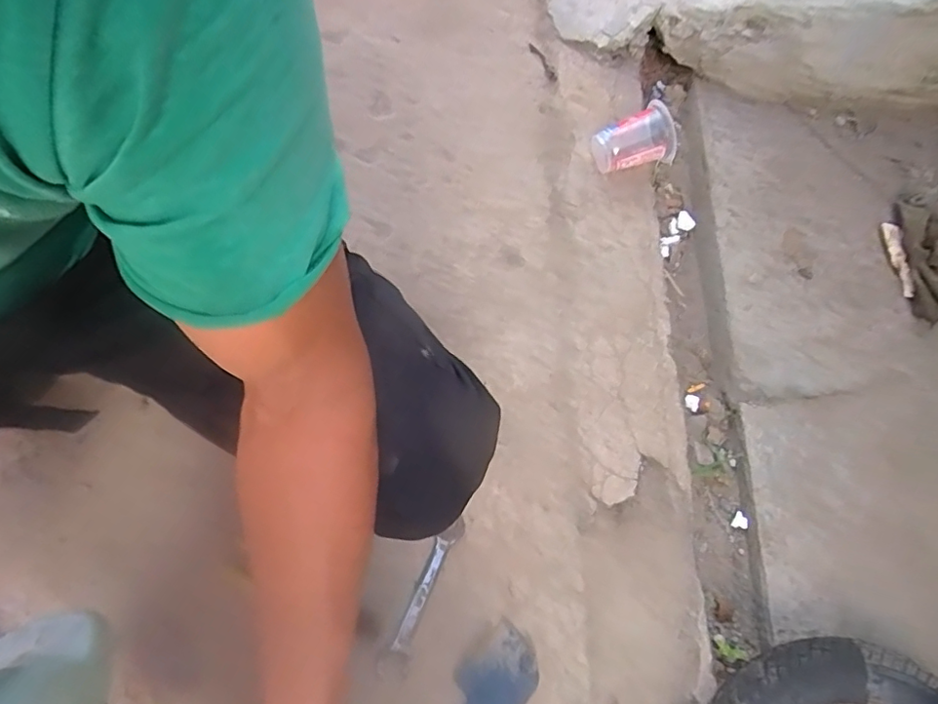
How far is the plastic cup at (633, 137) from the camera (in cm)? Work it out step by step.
Edges: (590, 143), (676, 130)
Physical size parallel to the image plane ≈ 12.5 cm
Size in pixels = sqrt((676 - 590)^2 + (143 - 130)^2) = 87 px
Focal length ≈ 550 px
Depth = focal length * physical size / size in pixels = 550 * 12.5 / 87 = 79.0 cm
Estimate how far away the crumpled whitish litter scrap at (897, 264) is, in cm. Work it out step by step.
Edges: (888, 222), (906, 299)
Physical size parallel to the image plane ≈ 11.3 cm
Size in pixels = sqrt((906 - 888)^2 + (299 - 222)^2) = 79 px
Depth = focal length * physical size / size in pixels = 550 * 11.3 / 79 = 78.7 cm
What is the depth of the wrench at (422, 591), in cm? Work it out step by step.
Edges: (459, 518), (391, 681)
Physical size parallel to the image plane ≈ 20.8 cm
Size in pixels = sqrt((459 - 391)^2 + (681 - 518)^2) = 177 px
Depth = focal length * physical size / size in pixels = 550 * 20.8 / 177 = 64.6 cm
